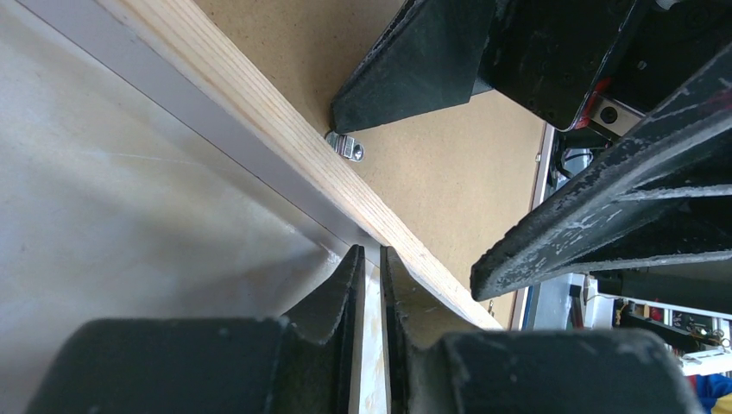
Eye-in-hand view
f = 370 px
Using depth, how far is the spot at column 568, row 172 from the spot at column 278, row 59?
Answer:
57.9 cm
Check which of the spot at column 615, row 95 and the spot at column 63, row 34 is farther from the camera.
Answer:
the spot at column 615, row 95
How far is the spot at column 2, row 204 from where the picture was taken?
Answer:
6.9 cm
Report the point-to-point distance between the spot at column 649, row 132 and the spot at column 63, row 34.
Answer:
11.8 cm
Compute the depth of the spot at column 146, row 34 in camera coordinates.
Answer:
7.1 cm
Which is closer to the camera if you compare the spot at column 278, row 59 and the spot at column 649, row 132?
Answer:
the spot at column 649, row 132
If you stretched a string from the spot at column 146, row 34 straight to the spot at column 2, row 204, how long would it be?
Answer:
4.2 cm
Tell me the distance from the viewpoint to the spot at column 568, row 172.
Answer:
58.1 cm
